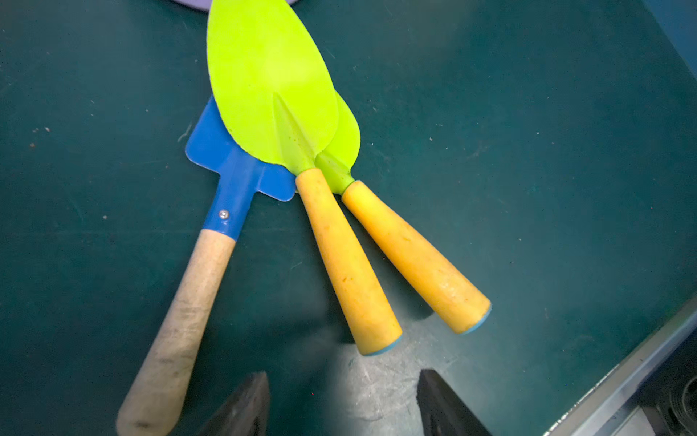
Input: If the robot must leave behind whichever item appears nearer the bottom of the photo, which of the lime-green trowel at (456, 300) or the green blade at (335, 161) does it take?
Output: The green blade
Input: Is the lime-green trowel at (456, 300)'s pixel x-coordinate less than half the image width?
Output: No
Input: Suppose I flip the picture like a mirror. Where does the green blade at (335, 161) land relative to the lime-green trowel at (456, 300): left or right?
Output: Right
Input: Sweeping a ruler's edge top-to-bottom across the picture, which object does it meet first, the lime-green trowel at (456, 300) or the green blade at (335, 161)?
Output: The green blade
